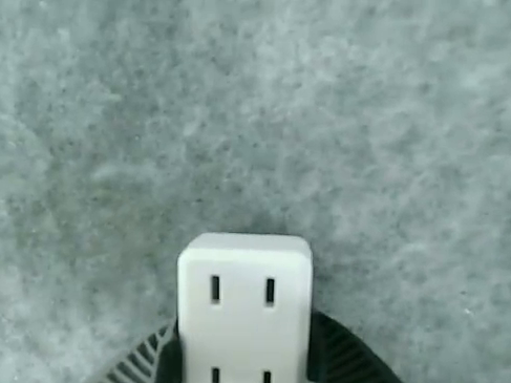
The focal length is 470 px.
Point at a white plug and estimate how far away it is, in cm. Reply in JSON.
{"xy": [243, 284], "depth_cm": 10.5}
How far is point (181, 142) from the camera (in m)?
0.12
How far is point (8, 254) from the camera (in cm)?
13.8
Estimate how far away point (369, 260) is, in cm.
12.0
